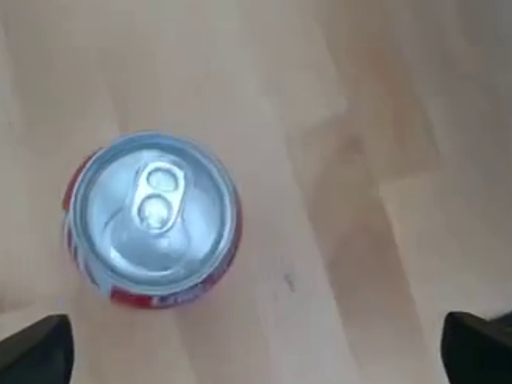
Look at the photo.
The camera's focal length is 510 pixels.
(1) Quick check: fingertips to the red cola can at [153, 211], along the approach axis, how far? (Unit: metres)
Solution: 0.057 metres
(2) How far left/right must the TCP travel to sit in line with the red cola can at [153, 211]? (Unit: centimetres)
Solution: Left: 2.8 centimetres
